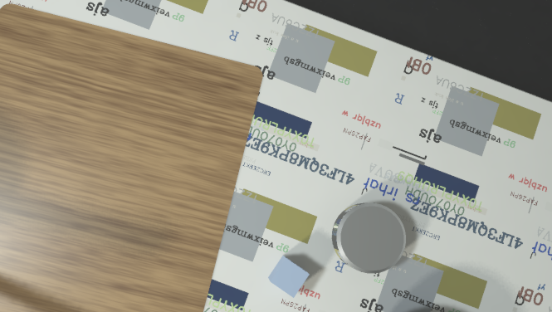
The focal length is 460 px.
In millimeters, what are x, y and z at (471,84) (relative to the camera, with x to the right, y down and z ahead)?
(259, -95, 627)

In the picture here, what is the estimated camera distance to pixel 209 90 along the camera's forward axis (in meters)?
0.591

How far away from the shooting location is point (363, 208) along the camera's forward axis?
55.8 cm

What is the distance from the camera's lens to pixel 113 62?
22.97 inches

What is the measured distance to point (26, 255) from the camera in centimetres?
54.5

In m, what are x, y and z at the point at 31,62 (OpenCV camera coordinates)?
(-0.315, -0.120, 0.573)

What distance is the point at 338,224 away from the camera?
1.839 feet

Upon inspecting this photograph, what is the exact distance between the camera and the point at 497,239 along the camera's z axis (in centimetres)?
60.6

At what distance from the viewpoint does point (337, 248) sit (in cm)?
55.8

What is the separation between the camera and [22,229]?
548 mm

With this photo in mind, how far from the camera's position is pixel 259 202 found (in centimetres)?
58.1
